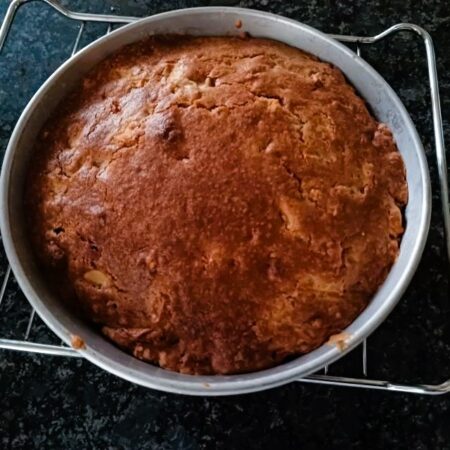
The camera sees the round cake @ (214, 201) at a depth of 57.0 cm.
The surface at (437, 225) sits 66.9 cm from the camera.
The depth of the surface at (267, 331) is 56.9 cm.
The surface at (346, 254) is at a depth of 57.8 cm.
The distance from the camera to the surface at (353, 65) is 63.1 cm.
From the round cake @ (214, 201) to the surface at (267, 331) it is 8.1 cm.
